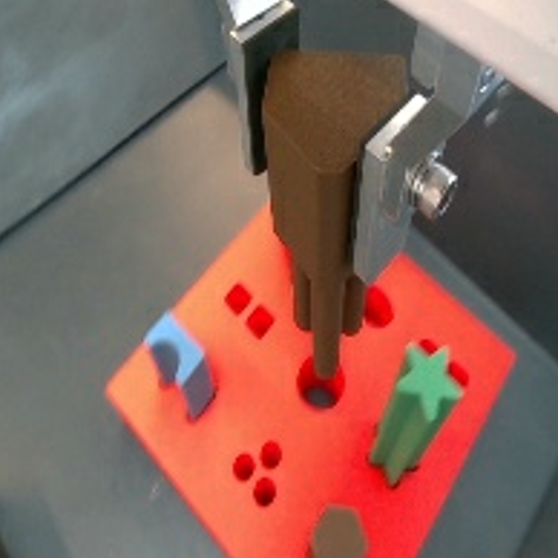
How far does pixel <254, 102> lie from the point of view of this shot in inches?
5.6
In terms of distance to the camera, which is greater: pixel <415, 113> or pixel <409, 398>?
pixel <409, 398>
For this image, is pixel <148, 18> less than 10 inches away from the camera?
nope
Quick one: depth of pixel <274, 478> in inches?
12.5
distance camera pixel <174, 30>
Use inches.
21.2
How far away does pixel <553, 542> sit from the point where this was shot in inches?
12.7
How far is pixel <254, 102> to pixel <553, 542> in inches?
13.4
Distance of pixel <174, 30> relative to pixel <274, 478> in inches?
16.3
